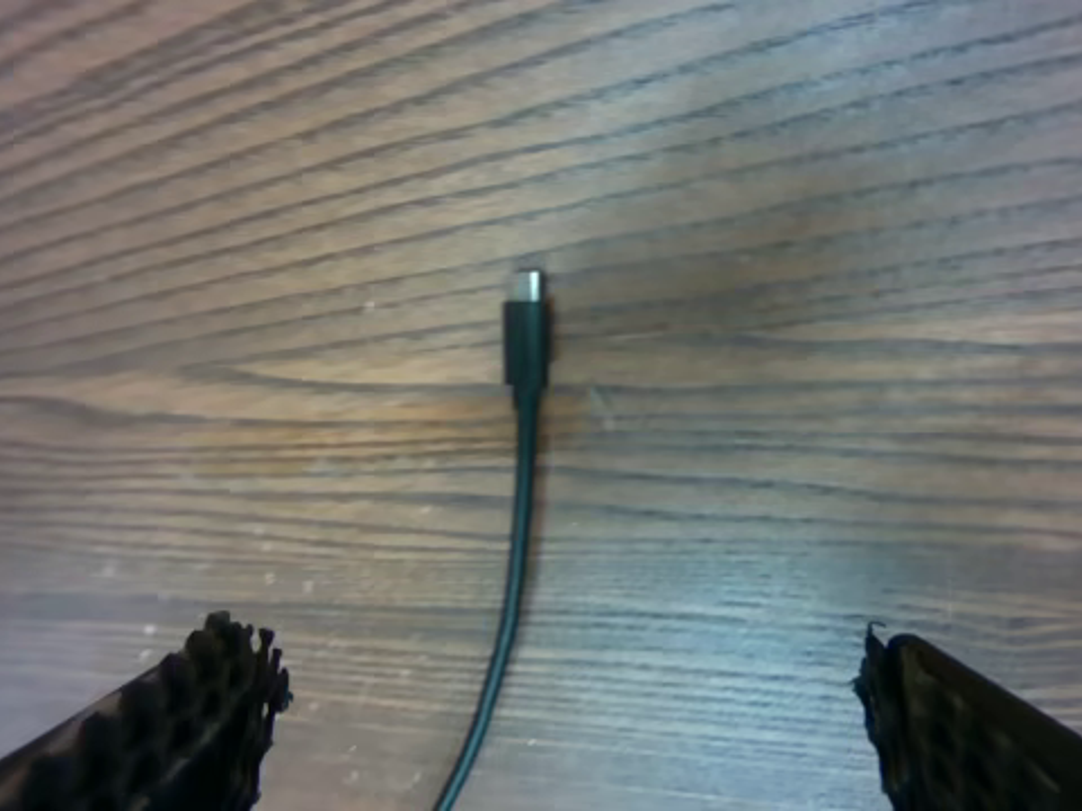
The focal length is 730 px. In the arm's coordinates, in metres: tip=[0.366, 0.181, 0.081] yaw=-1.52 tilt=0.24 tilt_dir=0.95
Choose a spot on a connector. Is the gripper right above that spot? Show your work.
Connector: at (528, 305)
Where the gripper would land: (654, 445)
Error right in the picture ≈ -0.029 m
Error up in the picture ≈ 0.035 m
Picture right, in the arm's axes = (cos(yaw), sin(yaw)) = (cos(-1.52), sin(-1.52)) = (0.051, -0.999)
Picture up, in the arm's axes = (-sin(yaw), cos(yaw)) = (0.999, 0.051)
Move = error right × picture right + error up × picture up = -0.029 × (0.051, -0.999) + 0.035 × (0.999, 0.051) = (0.033, 0.031) m
Target = tip + move = (0.366, 0.181) + (0.033, 0.031) = (0.399, 0.212) m
Distance to move = √(0.033² + 0.031²) = 0.045 m
Lined up (within 0.02 m)? 0.045 ≥ 0.02, so no
